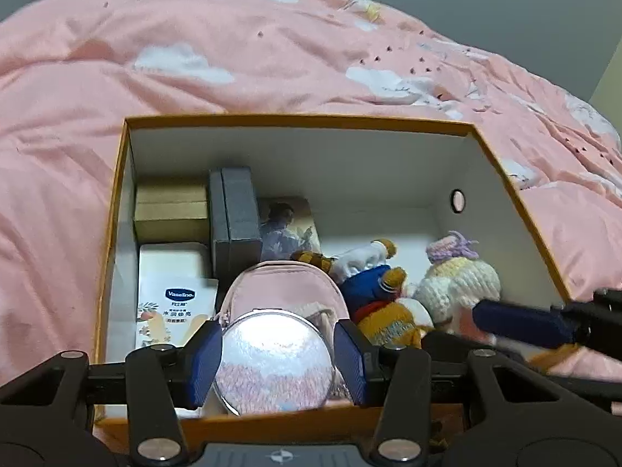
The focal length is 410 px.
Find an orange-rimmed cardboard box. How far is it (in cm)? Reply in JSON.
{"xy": [301, 119], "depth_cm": 30.3}
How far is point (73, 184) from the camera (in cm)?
29.2
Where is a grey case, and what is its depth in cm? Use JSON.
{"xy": [237, 211], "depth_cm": 29.0}
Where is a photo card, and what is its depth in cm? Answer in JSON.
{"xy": [286, 224], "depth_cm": 35.2}
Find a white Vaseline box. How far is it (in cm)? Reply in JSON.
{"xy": [174, 299], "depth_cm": 28.2}
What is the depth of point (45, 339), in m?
0.210
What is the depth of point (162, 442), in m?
0.062
